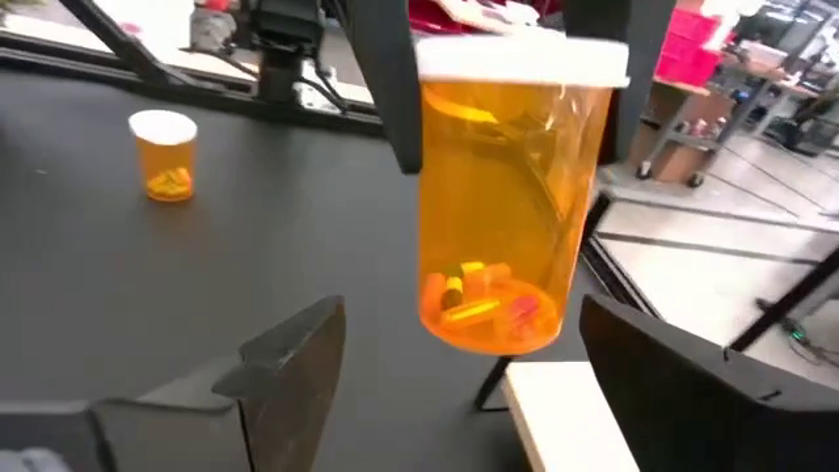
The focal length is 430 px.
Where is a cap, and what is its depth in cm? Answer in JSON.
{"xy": [522, 62], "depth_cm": 7.2}
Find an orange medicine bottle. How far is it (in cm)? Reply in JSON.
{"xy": [509, 197], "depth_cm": 8.5}
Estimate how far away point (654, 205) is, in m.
2.998
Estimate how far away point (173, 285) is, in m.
0.305
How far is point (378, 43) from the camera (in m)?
0.085
